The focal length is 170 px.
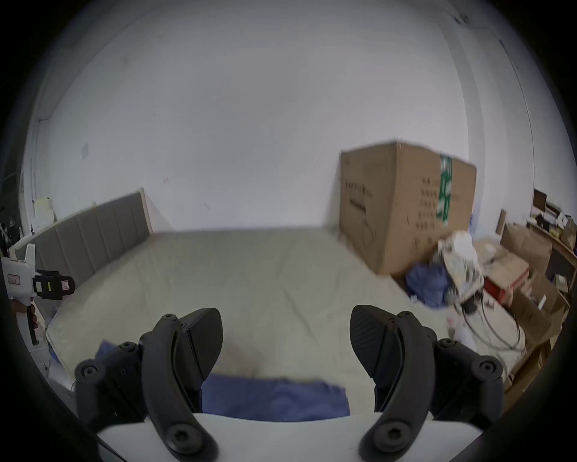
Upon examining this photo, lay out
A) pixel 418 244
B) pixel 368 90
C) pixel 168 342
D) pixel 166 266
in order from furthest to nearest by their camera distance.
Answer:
pixel 368 90, pixel 166 266, pixel 418 244, pixel 168 342

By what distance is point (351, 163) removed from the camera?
858 millimetres

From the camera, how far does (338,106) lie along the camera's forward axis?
0.89 m

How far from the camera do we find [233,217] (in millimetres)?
1143

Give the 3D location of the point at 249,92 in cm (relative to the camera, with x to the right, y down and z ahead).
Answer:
(-25.2, -89.4, 84.5)

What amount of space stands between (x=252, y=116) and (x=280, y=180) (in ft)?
1.52

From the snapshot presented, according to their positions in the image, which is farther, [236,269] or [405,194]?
[236,269]

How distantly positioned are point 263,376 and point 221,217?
1042mm

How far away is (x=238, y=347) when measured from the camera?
1.137ft

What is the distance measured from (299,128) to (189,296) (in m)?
1.06

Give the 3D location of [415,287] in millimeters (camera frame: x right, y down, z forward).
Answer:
(458, 202, 485)

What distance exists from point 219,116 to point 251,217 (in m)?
0.73

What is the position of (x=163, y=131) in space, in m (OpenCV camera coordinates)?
(-0.920, -0.735, 0.895)

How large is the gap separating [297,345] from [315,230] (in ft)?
2.62

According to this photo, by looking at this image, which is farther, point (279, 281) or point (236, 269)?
point (236, 269)

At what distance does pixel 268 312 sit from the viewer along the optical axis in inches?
18.32

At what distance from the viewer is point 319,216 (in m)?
1.16

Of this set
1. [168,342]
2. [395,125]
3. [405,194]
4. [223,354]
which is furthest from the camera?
[395,125]

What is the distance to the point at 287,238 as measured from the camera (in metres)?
0.98

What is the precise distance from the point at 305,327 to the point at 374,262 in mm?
406

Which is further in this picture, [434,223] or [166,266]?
[166,266]

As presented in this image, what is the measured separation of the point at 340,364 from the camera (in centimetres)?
29.8

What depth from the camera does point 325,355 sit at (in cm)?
32.5
